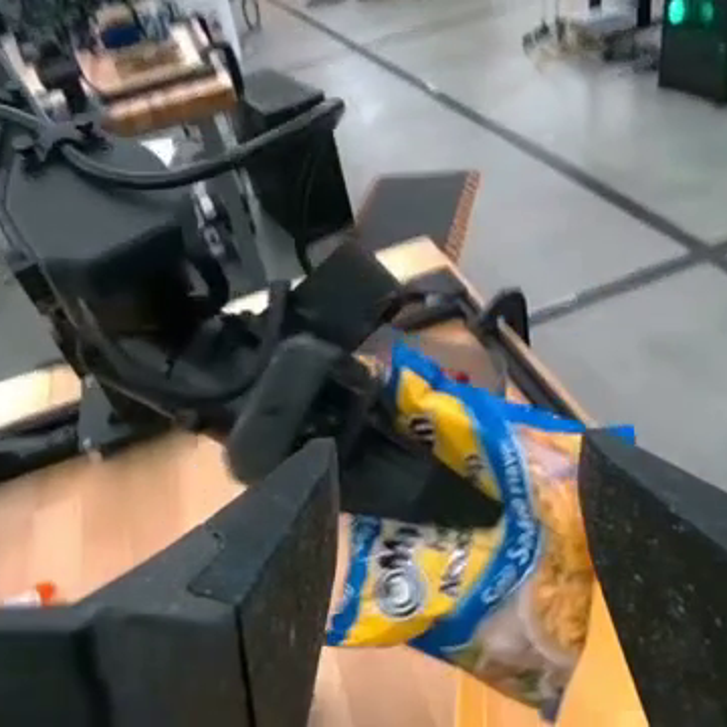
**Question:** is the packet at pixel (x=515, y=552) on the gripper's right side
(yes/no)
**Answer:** Yes.

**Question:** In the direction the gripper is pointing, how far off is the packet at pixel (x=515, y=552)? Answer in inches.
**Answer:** That'd be 5.1 in.

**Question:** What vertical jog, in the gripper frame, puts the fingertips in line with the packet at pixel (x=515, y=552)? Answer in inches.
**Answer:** Go 4.4 in down.

